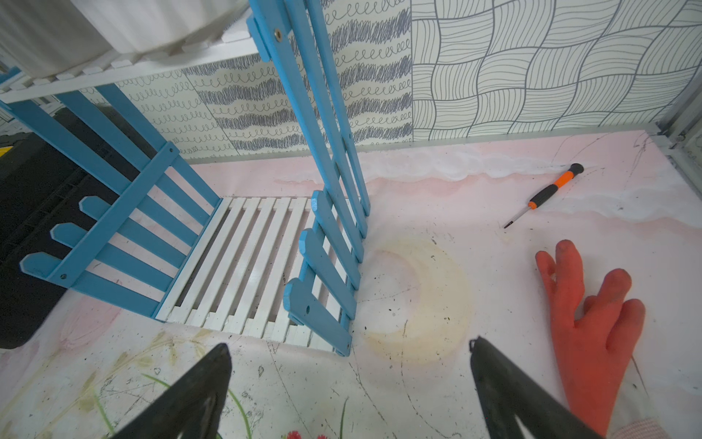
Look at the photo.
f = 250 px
What is the lateral distance, with direction, from the gripper tips to the orange screwdriver? Report lengths in centimeters.
26.8 right
What side-to-side motion aligns the claw with the orange glove? Report lengths in centimeters.
22.5 right
How far does the hand have to reach forward to get level with the orange screwdriver? Report lengths in centimeters.
24.9
